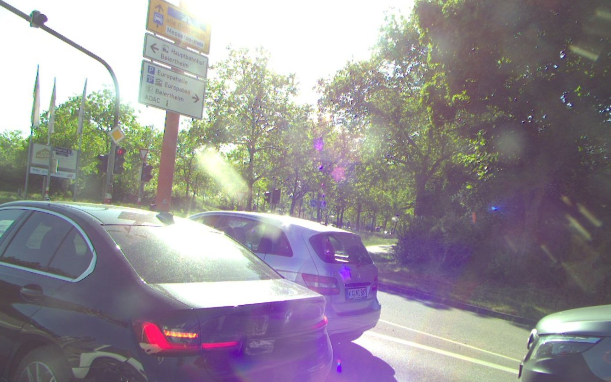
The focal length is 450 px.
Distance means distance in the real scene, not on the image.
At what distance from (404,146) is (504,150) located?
864 inches

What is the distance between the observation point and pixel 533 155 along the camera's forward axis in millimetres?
11563

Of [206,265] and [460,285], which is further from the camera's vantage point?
[460,285]

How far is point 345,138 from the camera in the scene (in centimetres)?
3053

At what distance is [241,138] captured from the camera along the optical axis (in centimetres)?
3531

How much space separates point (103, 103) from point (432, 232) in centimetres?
3396

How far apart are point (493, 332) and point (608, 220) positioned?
803 cm

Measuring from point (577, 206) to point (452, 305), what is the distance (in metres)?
8.01

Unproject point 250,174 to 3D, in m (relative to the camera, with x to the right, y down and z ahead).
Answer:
(-4.21, -1.16, 35.82)

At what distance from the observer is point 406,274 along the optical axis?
51.2 ft

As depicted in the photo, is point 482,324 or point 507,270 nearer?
point 482,324

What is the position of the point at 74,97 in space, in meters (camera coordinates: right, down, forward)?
(-19.74, -7.62, 40.60)

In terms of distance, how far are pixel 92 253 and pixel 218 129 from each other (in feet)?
115

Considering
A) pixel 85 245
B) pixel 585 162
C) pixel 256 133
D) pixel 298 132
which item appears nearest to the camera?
pixel 85 245

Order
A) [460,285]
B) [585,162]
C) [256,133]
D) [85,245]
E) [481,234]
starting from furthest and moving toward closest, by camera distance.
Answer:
[256,133] > [481,234] > [460,285] > [585,162] > [85,245]

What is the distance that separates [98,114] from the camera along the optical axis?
39.9 metres

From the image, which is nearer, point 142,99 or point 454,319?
point 454,319

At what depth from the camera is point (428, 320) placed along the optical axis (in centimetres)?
910

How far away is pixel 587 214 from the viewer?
16408mm

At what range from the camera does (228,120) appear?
36161mm

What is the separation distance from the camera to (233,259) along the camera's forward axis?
11.0 feet

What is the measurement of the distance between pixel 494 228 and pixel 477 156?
355cm

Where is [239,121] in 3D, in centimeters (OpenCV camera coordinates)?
(-479, -488, 3418)
